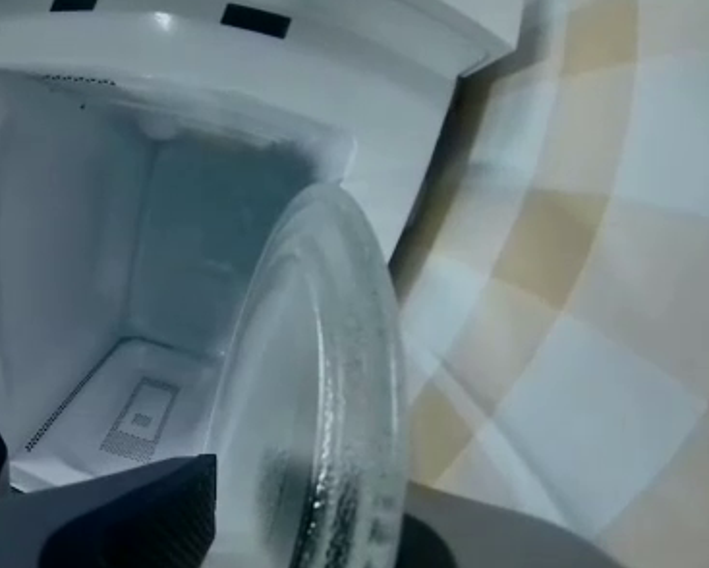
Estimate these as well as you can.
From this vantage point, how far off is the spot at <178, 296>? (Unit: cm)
34.0
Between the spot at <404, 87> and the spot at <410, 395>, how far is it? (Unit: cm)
11.8
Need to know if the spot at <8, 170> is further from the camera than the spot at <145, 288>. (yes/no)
No
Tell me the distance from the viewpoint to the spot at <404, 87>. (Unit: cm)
10.7
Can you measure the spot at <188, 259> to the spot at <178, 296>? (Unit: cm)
5.5
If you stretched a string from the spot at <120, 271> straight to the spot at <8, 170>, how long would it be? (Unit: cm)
23.5
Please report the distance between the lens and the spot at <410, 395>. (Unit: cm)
11.4
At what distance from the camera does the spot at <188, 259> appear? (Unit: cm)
33.1
